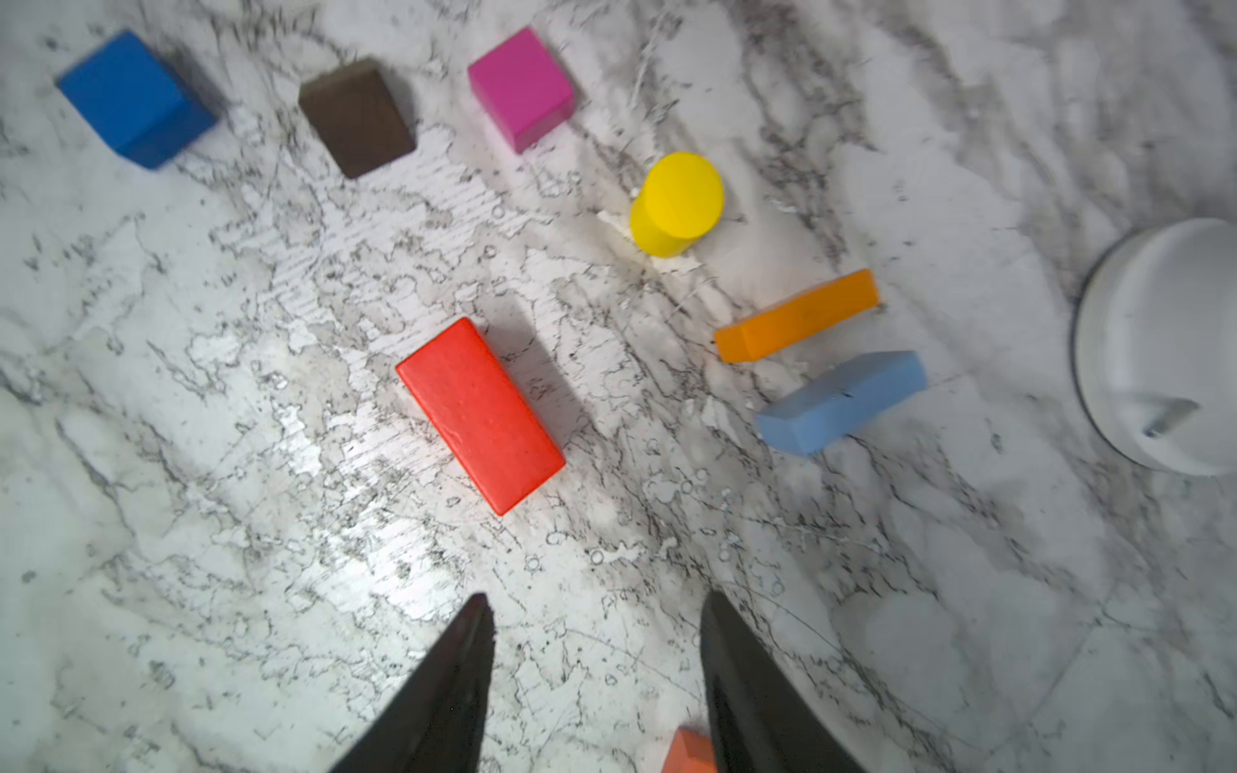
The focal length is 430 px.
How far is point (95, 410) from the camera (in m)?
0.158
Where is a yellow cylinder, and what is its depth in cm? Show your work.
Location: (676, 207)
Edges: (643, 188), (714, 226)
Apparent span = sqrt((714 - 643)**2 + (226 - 188)**2) = 81 px
True span ~ 2.9 cm
Depth = focal length * true span / apparent span = 430 * 2.9 / 81 = 15.4 cm
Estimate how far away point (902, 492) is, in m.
0.200
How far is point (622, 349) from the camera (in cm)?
18.4
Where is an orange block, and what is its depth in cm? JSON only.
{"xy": [762, 334], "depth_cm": 16.2}
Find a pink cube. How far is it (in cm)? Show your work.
Location: (522, 87)
Edges: (489, 113), (557, 65)
Apparent span = sqrt((557 - 489)**2 + (113 - 65)**2) = 83 px
True span ~ 3.2 cm
Depth = focal length * true span / apparent span = 430 * 3.2 / 83 = 16.6 cm
